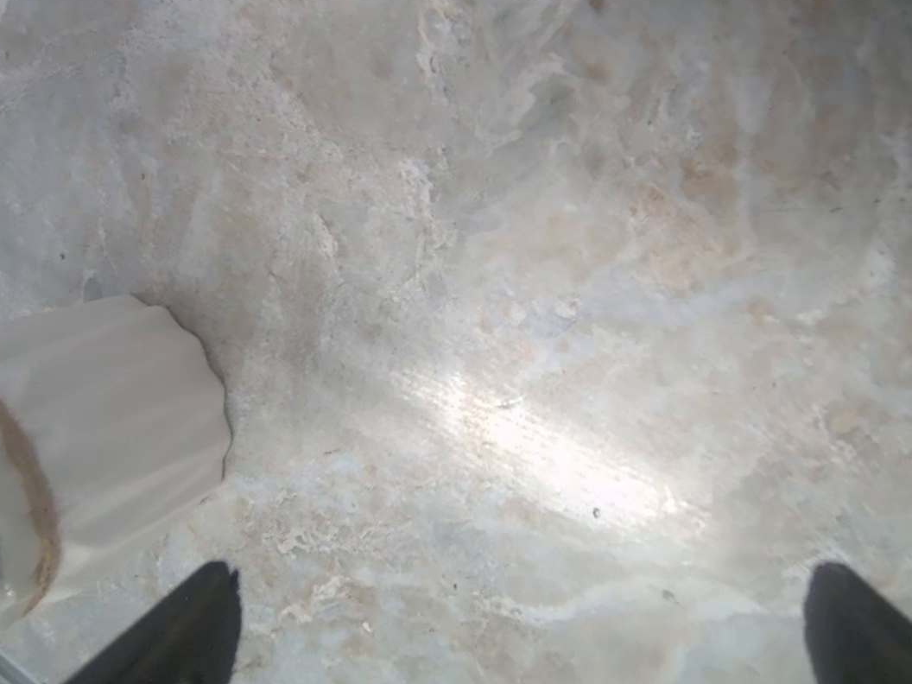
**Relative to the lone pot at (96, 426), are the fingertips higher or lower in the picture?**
lower

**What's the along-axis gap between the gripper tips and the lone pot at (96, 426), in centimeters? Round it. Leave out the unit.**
8

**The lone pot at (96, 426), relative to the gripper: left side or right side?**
left

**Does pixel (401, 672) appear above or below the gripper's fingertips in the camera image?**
below

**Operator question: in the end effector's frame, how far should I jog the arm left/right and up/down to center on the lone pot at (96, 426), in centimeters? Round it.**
left: 14; down: 4

